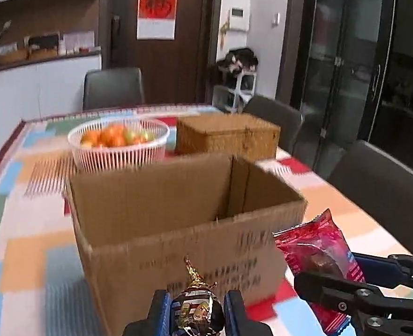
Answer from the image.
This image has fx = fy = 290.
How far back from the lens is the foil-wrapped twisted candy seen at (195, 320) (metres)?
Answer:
About 0.099 metres.
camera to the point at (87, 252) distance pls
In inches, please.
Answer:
About 7.8 inches.
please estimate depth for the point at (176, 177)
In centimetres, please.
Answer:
About 37.8 centimetres.
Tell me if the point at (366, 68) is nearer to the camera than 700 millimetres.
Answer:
No.
